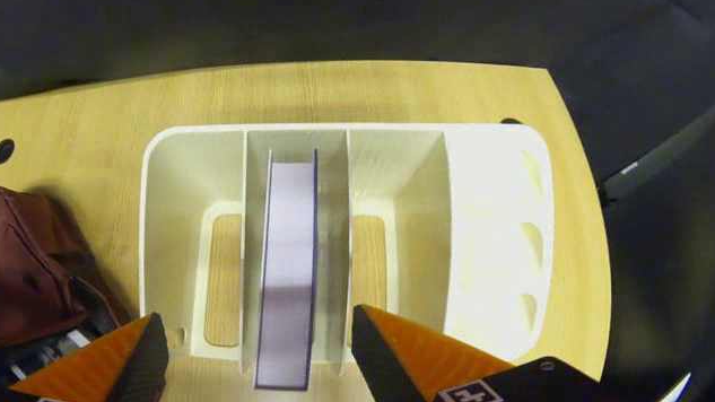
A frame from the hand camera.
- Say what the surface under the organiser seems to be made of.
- It seems to be made of light-coloured wood.
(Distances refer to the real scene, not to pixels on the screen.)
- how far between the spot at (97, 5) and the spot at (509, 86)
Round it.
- 61 cm.
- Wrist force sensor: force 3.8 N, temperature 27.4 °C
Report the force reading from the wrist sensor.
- 3.8 N
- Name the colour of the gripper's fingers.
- Orange and black
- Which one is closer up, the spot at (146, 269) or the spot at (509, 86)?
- The spot at (146, 269).
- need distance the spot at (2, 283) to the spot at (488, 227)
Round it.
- 53 cm.
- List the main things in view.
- In view are a cream divided organiser holding a book-like object, a table, a dark red item at the left edge, and the gripper's two fingers.
